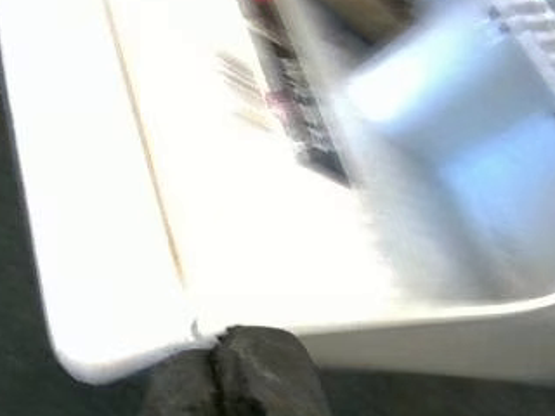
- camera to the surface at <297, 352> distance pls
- 9.0cm
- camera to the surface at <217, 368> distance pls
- 8.6cm
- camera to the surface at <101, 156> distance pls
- 13.3cm
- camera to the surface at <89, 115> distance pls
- 13.9cm
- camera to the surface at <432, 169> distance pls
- 25.1cm
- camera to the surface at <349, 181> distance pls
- 20.5cm
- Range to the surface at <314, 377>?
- 8.6cm
